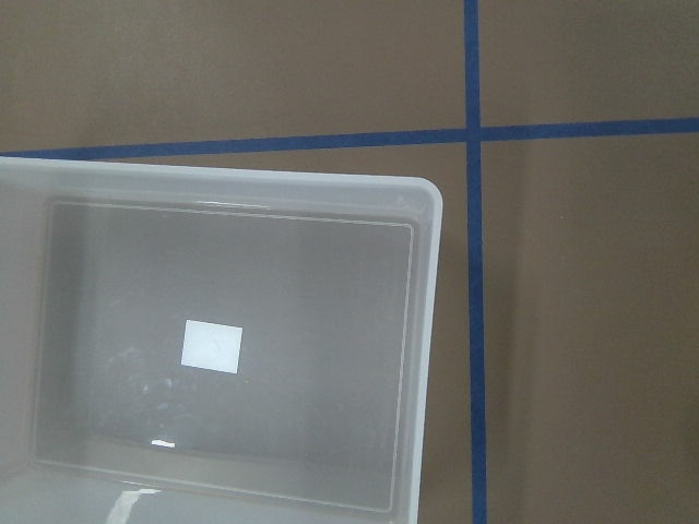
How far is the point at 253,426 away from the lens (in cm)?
38.4

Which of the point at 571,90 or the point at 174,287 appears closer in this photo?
the point at 571,90

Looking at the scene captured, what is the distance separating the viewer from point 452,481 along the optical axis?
1.192 feet

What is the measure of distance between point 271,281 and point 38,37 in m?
0.281

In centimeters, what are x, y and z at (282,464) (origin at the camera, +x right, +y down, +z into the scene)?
(-5.1, 14.9, 38.0)

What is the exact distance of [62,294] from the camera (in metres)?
0.407

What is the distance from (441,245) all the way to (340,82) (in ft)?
0.468

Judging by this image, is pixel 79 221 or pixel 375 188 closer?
pixel 375 188

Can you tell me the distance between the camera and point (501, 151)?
36.2cm

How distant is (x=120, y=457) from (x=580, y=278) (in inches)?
14.62

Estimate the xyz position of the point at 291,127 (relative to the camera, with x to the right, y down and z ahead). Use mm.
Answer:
(-45, -104, 384)

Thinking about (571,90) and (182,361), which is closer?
(571,90)

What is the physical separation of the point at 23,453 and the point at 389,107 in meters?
0.397

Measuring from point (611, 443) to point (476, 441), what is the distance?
0.091m

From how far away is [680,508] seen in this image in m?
0.342

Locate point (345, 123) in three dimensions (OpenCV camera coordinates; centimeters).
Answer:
(-0.3, -10.5, 37.8)

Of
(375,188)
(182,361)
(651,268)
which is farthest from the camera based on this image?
(182,361)

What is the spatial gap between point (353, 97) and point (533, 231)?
163 mm

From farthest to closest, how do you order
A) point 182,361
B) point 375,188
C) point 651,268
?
1. point 182,361
2. point 651,268
3. point 375,188

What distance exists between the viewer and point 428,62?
37.0 centimetres

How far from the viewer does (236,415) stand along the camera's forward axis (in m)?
0.386

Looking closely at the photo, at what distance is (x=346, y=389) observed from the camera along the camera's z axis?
374 mm

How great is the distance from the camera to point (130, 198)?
398 mm
